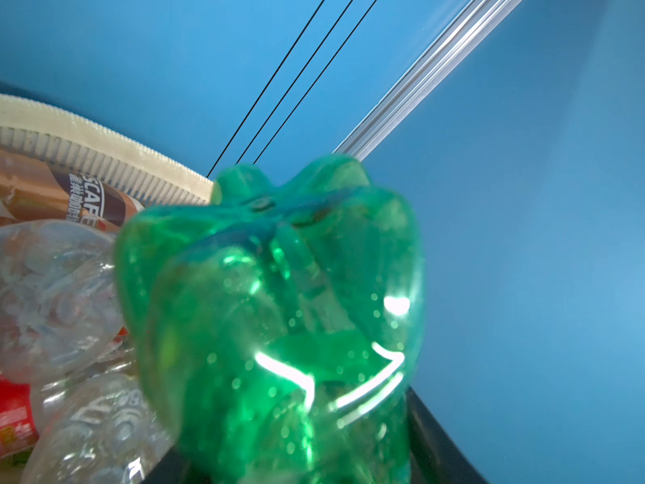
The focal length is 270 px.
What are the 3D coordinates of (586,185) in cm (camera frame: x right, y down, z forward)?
(40.0, -8.0, 42.4)

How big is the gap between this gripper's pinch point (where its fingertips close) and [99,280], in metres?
0.11

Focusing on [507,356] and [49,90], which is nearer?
[49,90]

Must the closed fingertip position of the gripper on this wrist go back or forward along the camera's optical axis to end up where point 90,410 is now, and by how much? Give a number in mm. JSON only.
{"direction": "forward", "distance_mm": 19}

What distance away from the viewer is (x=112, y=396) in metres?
0.12

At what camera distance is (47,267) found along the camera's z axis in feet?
0.36

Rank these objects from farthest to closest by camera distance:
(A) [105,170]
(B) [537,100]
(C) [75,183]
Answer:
(B) [537,100], (A) [105,170], (C) [75,183]

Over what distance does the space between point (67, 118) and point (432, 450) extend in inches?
11.15

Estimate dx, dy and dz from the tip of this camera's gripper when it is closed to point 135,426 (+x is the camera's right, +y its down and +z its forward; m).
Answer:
(-0.079, 0.028, 0.024)

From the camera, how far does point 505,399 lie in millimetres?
496

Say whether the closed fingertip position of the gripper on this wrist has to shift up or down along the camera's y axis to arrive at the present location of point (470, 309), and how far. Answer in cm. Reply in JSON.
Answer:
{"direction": "down", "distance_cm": 6.8}

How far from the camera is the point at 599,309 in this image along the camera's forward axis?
0.42 metres

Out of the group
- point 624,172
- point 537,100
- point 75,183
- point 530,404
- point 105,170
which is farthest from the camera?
point 530,404

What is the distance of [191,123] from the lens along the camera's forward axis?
0.34 metres

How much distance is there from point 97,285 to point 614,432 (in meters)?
0.67

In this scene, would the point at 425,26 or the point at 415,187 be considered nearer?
the point at 425,26

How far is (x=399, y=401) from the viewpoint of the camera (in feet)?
0.24

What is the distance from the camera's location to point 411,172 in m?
0.56

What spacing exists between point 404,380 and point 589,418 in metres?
0.58

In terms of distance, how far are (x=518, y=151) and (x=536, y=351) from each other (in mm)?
315

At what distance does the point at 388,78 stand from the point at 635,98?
34.6cm

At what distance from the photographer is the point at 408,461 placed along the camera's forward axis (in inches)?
2.88

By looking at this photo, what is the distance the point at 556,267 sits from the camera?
448 mm

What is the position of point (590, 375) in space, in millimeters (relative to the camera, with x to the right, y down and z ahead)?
(412, 191, 434)

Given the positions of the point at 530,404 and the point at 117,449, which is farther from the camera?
the point at 530,404

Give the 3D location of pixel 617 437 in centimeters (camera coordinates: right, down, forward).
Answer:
(44.0, 27.2, 42.5)

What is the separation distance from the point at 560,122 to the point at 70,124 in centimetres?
61.6
